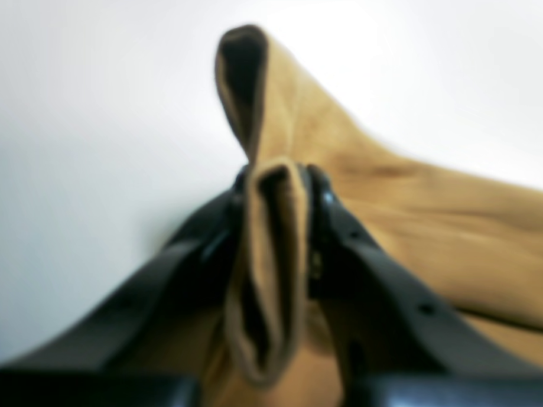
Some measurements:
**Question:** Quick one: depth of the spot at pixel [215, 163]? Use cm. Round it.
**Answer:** It's about 17 cm away.

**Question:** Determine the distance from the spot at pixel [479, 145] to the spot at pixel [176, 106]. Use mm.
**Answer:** I get 178 mm.

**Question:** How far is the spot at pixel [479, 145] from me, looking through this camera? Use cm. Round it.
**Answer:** The camera is 19 cm from the spot at pixel [479, 145].

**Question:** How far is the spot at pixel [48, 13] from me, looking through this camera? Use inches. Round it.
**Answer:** About 6 in from the camera.

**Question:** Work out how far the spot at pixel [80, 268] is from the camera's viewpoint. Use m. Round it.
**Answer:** 0.15 m.

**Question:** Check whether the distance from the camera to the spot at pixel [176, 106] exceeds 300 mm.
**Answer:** No.

